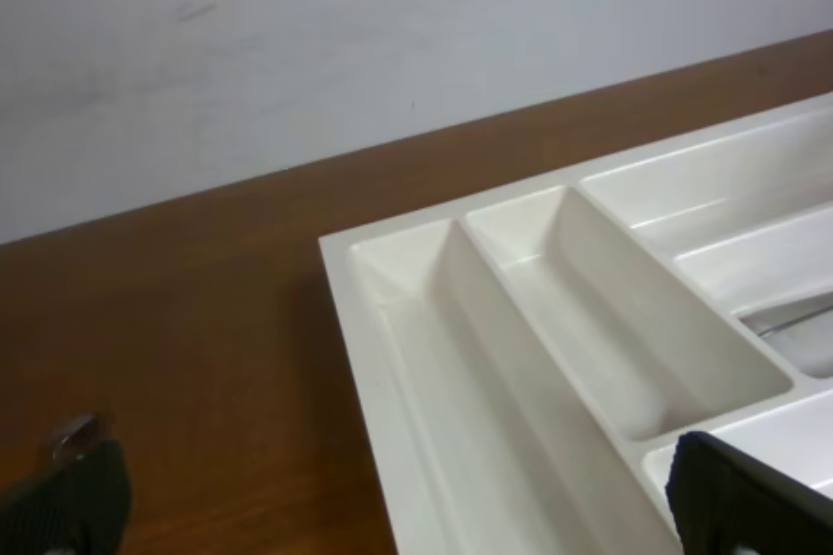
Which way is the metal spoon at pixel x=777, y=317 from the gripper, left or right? right
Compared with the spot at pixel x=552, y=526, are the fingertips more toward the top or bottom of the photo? top
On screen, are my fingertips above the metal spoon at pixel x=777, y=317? no
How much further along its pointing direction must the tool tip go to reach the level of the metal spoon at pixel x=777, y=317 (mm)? approx. 201 mm
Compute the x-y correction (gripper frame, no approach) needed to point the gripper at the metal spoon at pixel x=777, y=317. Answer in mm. right 208 mm / down 94 mm
